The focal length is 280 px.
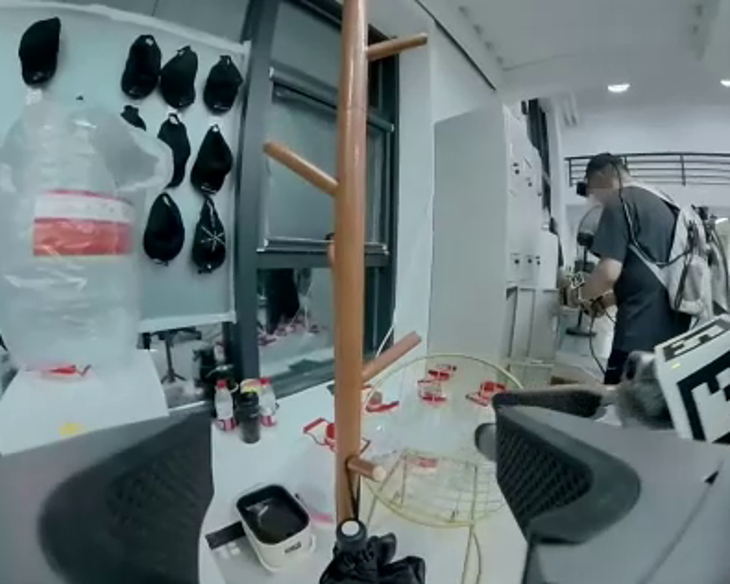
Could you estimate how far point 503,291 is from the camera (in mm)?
1244

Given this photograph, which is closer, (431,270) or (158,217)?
(158,217)

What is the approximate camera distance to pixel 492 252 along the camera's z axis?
1262 mm

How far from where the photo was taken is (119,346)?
1.303 feet

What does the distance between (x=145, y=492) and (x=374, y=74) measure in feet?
6.991

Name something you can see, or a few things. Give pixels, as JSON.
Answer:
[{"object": "umbrella", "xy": [372, 581]}]

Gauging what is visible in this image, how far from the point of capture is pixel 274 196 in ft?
3.696

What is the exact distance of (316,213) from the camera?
1295 millimetres

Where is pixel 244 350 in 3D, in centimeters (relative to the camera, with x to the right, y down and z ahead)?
(-48.8, 24.2, 107.7)

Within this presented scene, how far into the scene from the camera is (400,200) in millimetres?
1610

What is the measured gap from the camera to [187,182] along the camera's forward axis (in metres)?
0.904

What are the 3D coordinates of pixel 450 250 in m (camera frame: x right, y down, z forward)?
(0.451, -0.219, 1.424)

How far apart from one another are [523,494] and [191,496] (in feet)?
0.328

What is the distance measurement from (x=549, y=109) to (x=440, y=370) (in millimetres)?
6868

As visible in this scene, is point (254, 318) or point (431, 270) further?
point (431, 270)

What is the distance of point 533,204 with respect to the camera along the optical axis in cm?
149.0

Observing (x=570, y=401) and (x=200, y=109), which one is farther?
(x=200, y=109)

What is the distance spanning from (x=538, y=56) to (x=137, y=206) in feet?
9.743
